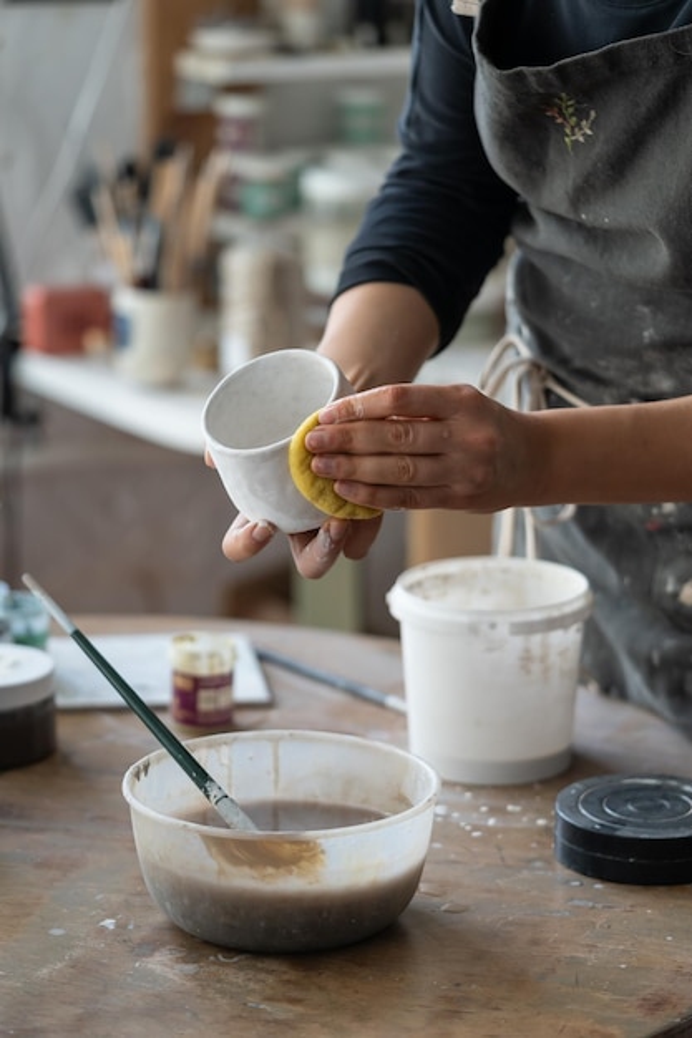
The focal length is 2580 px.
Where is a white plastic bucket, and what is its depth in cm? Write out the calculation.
Pixel: (492, 665)
Endpoints: (487, 557), (497, 783)
Span in the image = √((497 - 487)² + (783 - 557)²) = 226 px
Physical span ≈ 14.5 cm
Depth = focal length · physical span / span in the image = 2580 · 14.5 / 226 = 165.5 cm
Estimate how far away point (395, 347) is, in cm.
173.1
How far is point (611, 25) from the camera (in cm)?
161.1
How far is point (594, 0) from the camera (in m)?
1.616
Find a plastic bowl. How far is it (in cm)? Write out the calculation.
Pixel: (286, 861)
Endpoints: (136, 844), (428, 831)
Span in the image = √((428 - 136)² + (844 - 831)²) = 292 px
Physical span ≈ 16.0 cm
Depth = focal length · physical span / span in the image = 2580 · 16.0 / 292 = 141.4 cm
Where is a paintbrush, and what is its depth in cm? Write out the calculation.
Pixel: (148, 717)
Endpoints: (25, 574), (248, 829)
Span in the image = √((248 - 25)² + (829 - 574)²) = 339 px
Physical span ≈ 19.1 cm
Depth = focal length · physical span / span in the image = 2580 · 19.1 / 339 = 145.4 cm
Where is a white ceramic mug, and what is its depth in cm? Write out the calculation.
Pixel: (269, 431)
Endpoints: (254, 519), (281, 350)
Span in the image = √((281 - 254)² + (519 - 350)²) = 171 px
Physical span ≈ 10.3 cm
Depth = focal length · physical span / span in the image = 2580 · 10.3 / 171 = 155.4 cm
